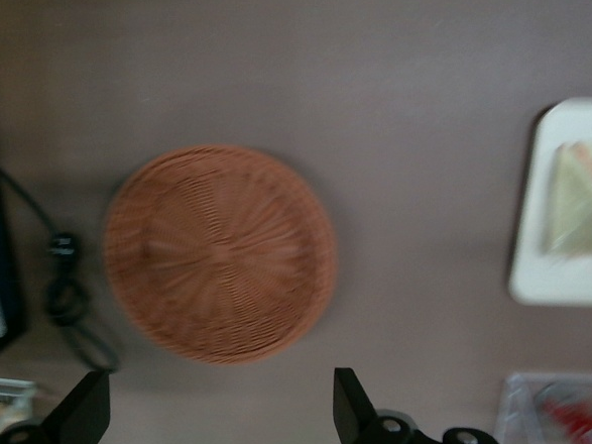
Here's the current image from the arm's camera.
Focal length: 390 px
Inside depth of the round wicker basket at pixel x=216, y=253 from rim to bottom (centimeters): 4.0 cm
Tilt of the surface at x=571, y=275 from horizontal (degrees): 1 degree
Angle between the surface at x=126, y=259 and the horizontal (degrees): 53 degrees
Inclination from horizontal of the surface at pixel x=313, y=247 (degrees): 50 degrees
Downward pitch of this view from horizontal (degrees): 75 degrees
